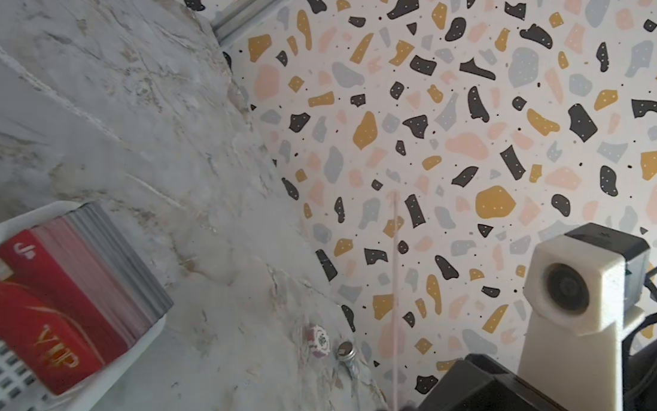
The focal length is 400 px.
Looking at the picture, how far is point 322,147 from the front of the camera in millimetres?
724

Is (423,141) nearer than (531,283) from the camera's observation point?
No

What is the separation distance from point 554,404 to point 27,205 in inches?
13.86

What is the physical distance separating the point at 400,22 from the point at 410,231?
1.084 feet

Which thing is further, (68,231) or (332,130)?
(332,130)

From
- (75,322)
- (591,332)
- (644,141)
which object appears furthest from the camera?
(644,141)

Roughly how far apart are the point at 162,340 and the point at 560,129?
593mm

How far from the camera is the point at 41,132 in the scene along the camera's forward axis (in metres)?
0.356

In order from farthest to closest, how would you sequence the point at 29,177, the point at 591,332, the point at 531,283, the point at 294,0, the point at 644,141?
1. the point at 294,0
2. the point at 644,141
3. the point at 29,177
4. the point at 531,283
5. the point at 591,332

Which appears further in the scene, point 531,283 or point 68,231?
point 68,231

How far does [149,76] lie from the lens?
0.506 metres

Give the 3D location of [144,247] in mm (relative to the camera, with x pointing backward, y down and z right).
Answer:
(-388, 35, -157)

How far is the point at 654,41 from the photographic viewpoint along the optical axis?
533 mm

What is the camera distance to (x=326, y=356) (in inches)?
21.90

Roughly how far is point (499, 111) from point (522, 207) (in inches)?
6.01

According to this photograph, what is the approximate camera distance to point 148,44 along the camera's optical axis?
53.3 centimetres

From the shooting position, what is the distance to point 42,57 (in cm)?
38.9

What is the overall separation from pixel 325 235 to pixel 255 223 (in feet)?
0.663

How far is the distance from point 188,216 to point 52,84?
0.507 ft

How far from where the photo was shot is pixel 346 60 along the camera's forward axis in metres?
0.696

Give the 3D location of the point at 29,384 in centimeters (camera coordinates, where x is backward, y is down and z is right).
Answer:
(-27.7, 10.1, -17.6)

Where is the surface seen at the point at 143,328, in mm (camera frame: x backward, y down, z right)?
(-283, 74, -115)

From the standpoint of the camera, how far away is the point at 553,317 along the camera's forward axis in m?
0.157
